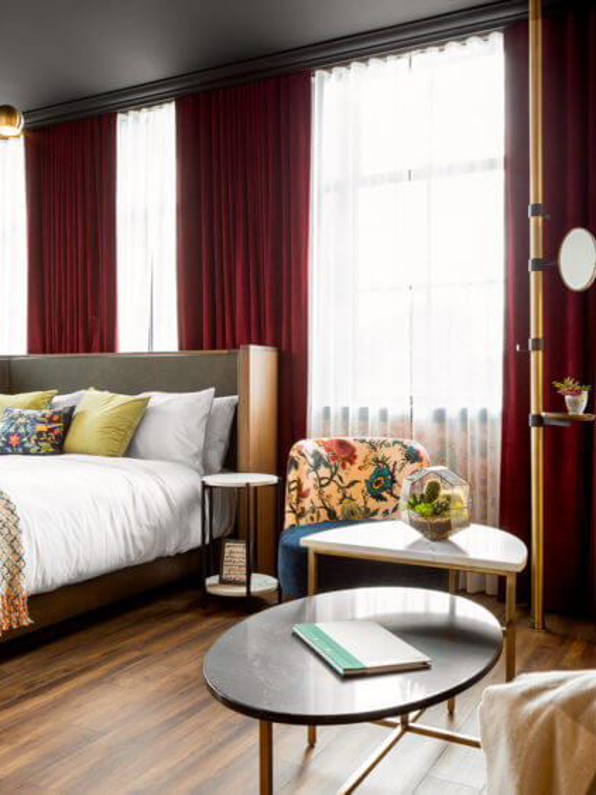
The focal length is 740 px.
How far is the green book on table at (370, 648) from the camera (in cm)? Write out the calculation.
Edge pixels: (293, 627), (430, 666)
Physical span ≈ 30.8 cm
Span in pixels = √((430 - 293)² + (666 - 627)²) = 142 px
Depth = focal length × physical span / span in pixels = 740 × 30.8 / 142 = 160.5 cm
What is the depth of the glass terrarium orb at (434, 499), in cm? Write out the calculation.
Edge pixels: (434, 466), (434, 541)
Physical span ≈ 24.7 cm
Span in pixels = 541 - 466 = 75 px
Depth = focal length × physical span / span in pixels = 740 × 24.7 / 75 = 243.7 cm
